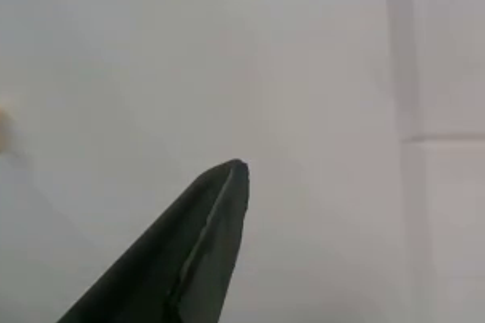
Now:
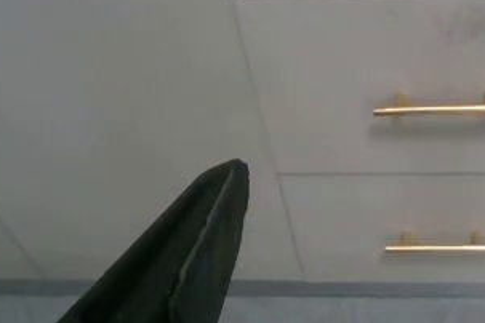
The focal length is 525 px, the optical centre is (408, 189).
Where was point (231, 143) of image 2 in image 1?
[373, 274]
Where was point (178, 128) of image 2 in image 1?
[323, 264]
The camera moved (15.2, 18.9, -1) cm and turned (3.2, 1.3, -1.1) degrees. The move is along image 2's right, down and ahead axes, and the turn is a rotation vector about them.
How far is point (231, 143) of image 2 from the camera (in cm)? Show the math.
In image 1: (373, 274)
Lens distortion: small
With the camera's turn undone = (373, 274) rotated by (-3.2, -1.3, 1.1) degrees = (359, 304)
Disparity in y = 304 - 143 = 161 px
Pixels from centre = 304 - 189 = 115 px
Depth = (focal length * move down - pixels from centre * move ahead) / disparity = (525 * 18.9 - 115 * (-1)) / 161 = (9922.5 - (-115)) / 161 = 10037.5 / 161 = 62.3 cm
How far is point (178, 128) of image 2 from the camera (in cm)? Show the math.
In image 1: (323, 264)
Lens distortion: small
With the camera's turn undone = (323, 264) rotated by (-3.2, -1.3, 1.1) degrees = (308, 293)
Disparity in y = 293 - 128 = 165 px
Pixels from centre = 293 - 189 = 104 px
Depth = (focal length * move down - pixels from centre * move ahead) / disparity = (525 * 18.9 - 104 * (-1)) / 165 = (9922.5 - (-104)) / 165 = 10026.5 / 165 = 60.8 cm
